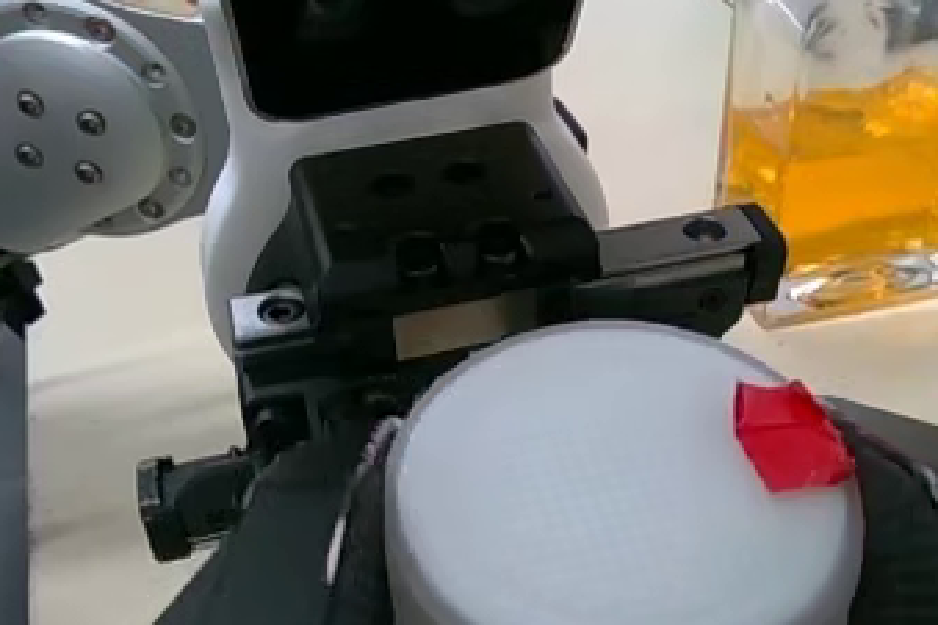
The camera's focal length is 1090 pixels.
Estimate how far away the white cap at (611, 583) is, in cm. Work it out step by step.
Physical span: about 3.3 cm
Endpoints: (394, 583), (853, 583)
Span in the image = 853 - 394 = 459 px
Depth = focal length * physical span / span in the image = 1090 * 3.3 / 459 = 7.8 cm
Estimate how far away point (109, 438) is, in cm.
35.9
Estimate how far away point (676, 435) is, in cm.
8.5
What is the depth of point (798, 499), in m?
0.079
